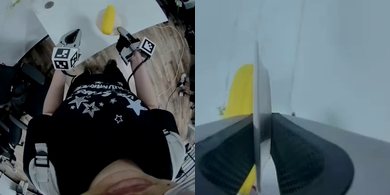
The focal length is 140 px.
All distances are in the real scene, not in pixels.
Input: How far do you reckon the spot at (299, 7) is from the spot at (333, 65)?
Output: about 43.0 cm
Input: The spot at (322, 86) is how far from the camera?
Output: about 41.2 cm
Input: Which has the larger distance to the camera, the spot at (367, 67) or the spot at (333, 65)?
Output: the spot at (333, 65)
Input: Depth to the spot at (231, 32), please.
Output: about 57.1 cm
Input: Give me the direct distance from the spot at (223, 56) to the spot at (231, 32).
Output: about 12.1 cm
Input: From the camera, how far is the spot at (329, 119)?
Output: about 36.4 cm
